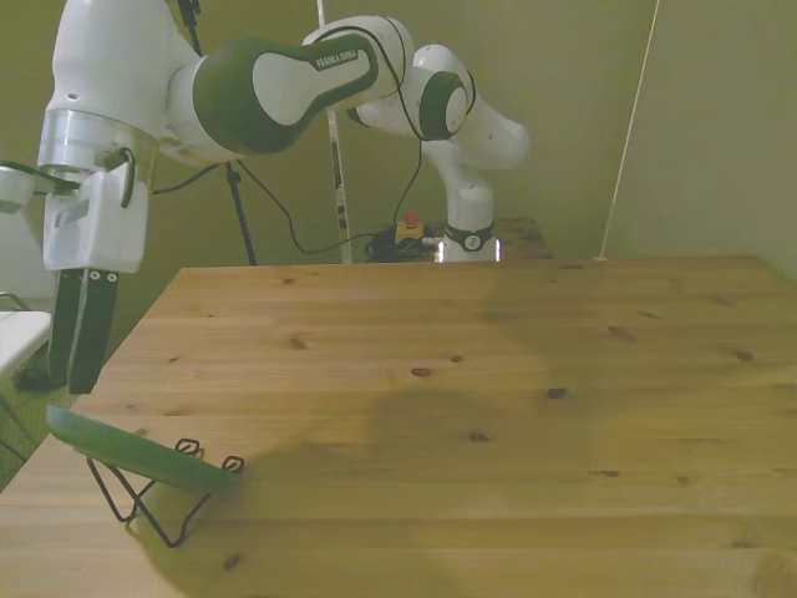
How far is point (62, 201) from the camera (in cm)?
43.8
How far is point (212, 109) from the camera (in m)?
0.41
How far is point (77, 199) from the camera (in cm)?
40.7
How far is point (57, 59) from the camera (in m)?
0.40
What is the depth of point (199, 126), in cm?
44.0
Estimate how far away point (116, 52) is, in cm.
39.9
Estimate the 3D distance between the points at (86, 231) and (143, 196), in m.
0.05
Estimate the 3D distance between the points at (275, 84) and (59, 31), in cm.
17.8
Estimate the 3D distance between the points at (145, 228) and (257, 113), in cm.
13.5
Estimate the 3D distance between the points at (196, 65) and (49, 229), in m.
0.22
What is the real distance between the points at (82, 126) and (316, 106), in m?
0.20
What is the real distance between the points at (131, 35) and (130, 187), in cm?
14.9
